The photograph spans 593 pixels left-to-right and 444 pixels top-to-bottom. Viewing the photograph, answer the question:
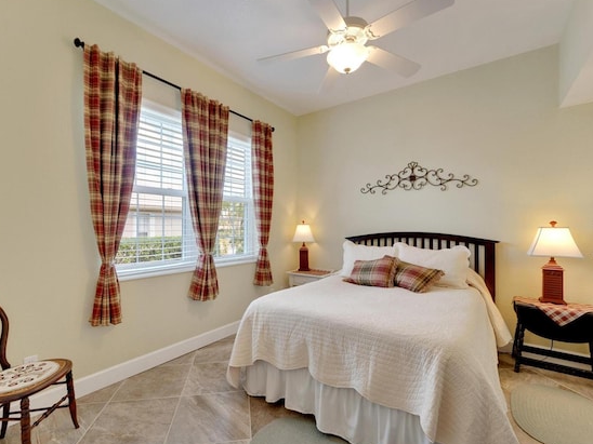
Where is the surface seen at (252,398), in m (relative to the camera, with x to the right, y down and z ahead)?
(-0.32, 1.26, 2.09)

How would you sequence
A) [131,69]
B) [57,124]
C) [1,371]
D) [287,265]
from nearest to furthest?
[1,371] < [57,124] < [131,69] < [287,265]

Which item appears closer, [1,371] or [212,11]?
[1,371]

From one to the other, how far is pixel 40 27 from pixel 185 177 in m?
1.45

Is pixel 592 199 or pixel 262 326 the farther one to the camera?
pixel 592 199

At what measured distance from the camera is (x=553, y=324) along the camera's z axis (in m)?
2.38

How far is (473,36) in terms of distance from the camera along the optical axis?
2698mm

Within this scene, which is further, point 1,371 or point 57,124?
point 57,124

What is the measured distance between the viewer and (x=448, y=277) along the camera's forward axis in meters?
2.70

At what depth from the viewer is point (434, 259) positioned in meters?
2.83

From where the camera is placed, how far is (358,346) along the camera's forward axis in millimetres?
1655

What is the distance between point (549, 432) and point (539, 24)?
3047 millimetres

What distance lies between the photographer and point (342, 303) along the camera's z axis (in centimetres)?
210

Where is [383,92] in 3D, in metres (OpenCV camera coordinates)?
(1.09, -1.63, 3.75)

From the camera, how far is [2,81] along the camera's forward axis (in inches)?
68.0

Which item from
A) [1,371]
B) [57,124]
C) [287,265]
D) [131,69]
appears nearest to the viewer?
[1,371]

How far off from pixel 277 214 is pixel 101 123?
7.80 feet

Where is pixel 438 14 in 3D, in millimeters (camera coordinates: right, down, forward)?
(1129, -1655, 2399)

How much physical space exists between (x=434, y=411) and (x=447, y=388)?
0.39 ft

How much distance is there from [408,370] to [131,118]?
2.59 metres

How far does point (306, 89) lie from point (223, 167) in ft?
4.83

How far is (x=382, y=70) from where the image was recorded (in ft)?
10.5

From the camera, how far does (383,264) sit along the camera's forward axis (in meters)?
2.79
